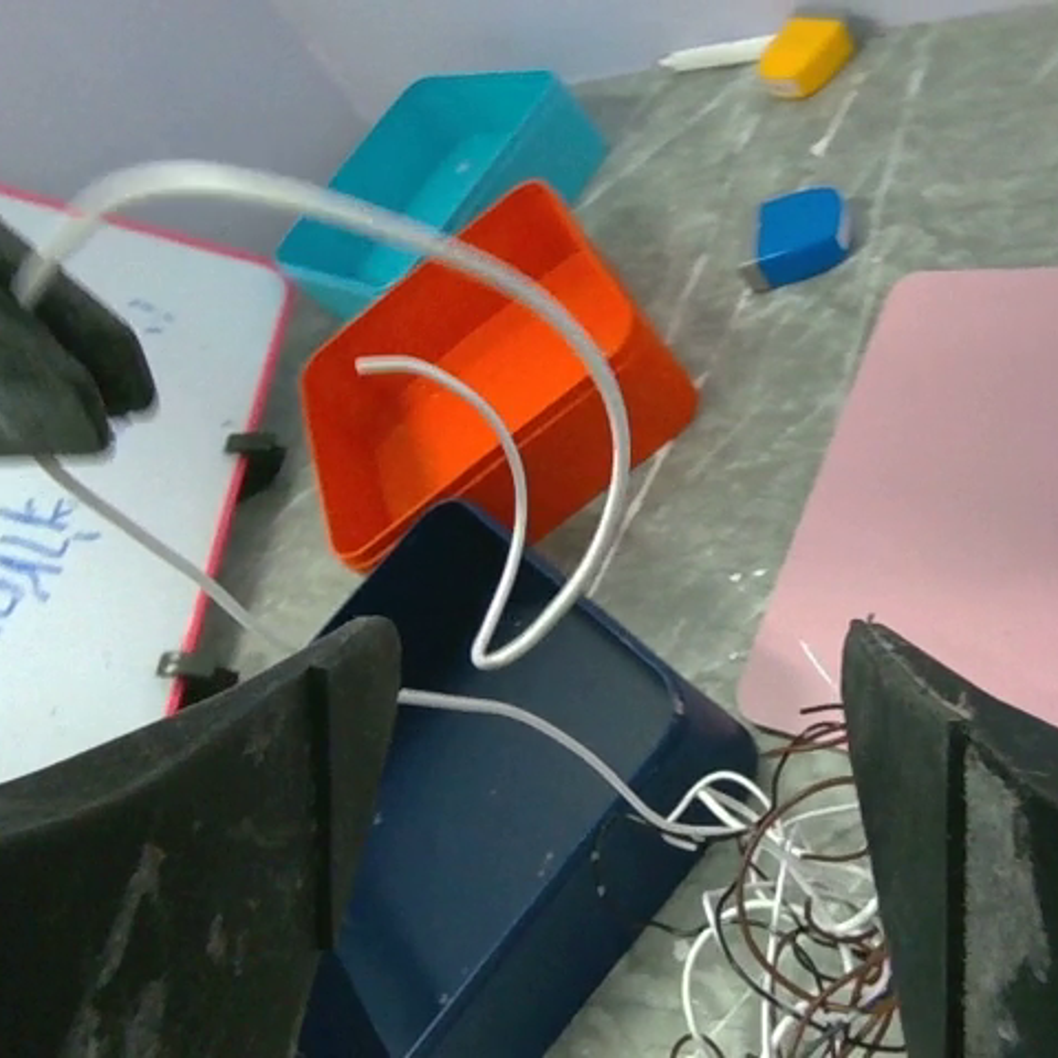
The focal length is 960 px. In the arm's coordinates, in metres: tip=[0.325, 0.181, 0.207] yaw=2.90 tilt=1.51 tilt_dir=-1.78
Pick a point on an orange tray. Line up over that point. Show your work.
Orange tray: pixel (406, 452)
Where the gripper would land: (952, 927)
Offset right in the picture ≈ -0.269 m
Offset up in the picture ≈ 0.296 m
Picture right, in the arm's axes = (cos(yaw), sin(yaw)) = (cos(2.90), sin(2.90)) = (-0.971, 0.239)
Picture up, in the arm's axes = (-sin(yaw), cos(yaw)) = (-0.239, -0.971)
Move = offset right × picture right + offset up × picture up = -0.269 × (-0.971, 0.239) + 0.296 × (-0.239, -0.971) = (0.190, -0.352) m
Goal = tip + move = (0.325, 0.181) + (0.190, -0.352) = (0.515, -0.171) m
Distance to move = √(0.190² + (-0.352)²) = 0.400 m
Lined up before moving (within 0.02 m)? 0.400 ≥ 0.02, so no
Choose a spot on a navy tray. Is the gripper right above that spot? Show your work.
Navy tray: pixel (459, 838)
Where the gripper would land: (952, 927)
Offset right in the picture ≈ -0.198 m
Offset up in the picture ≈ 0.059 m
Picture right, in the arm's axes = (cos(yaw), sin(yaw)) = (cos(2.90), sin(2.90)) = (-0.971, 0.239)
Picture up, in the arm's axes = (-sin(yaw), cos(yaw)) = (-0.239, -0.971)
Move = offset right × picture right + offset up × picture up = -0.198 × (-0.971, 0.239) + 0.059 × (-0.239, -0.971) = (0.178, -0.105) m
Goal = tip + move = (0.325, 0.181) + (0.178, -0.105) = (0.503, 0.076) m
Distance to move = √(0.178² + (-0.105)²) = 0.207 m
Lined up (within 0.02 m)? 0.207 ≥ 0.02, so no
